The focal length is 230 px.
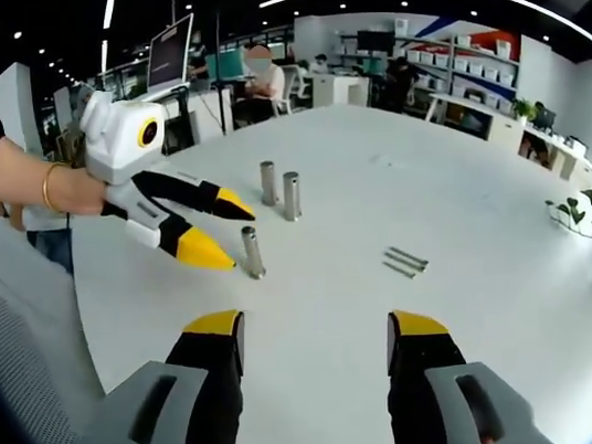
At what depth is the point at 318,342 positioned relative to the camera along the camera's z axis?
0.184 meters

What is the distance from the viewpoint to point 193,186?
8.75 inches

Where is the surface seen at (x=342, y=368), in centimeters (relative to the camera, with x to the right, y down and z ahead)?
(3.7, 12.1, 16.3)

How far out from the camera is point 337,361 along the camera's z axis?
0.168 meters

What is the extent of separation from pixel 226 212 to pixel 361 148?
1.330ft

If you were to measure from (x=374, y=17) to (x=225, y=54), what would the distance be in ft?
15.460

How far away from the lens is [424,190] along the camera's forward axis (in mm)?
375

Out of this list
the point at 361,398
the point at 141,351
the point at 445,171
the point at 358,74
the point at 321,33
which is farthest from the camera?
the point at 321,33

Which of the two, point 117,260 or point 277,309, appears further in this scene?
point 117,260

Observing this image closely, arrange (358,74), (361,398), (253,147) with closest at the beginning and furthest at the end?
(361,398), (253,147), (358,74)

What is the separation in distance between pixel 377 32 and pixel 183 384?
4.475 metres

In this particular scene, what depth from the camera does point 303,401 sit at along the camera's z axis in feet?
0.466

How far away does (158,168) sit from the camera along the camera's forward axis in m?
0.210

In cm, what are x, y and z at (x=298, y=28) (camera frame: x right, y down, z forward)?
(2.4, -512.7, 463.1)

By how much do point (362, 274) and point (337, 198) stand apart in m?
0.151

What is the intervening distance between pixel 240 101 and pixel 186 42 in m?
2.001

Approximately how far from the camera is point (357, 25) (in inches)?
157.15

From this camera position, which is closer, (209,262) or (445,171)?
(209,262)

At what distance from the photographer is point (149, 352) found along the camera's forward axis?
0.164m

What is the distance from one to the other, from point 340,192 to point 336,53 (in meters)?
5.999

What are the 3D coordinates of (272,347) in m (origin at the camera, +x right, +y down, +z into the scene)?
(-0.021, 0.109, 0.181)

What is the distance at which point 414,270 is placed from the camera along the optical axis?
0.788 feet

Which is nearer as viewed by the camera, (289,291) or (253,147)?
(289,291)
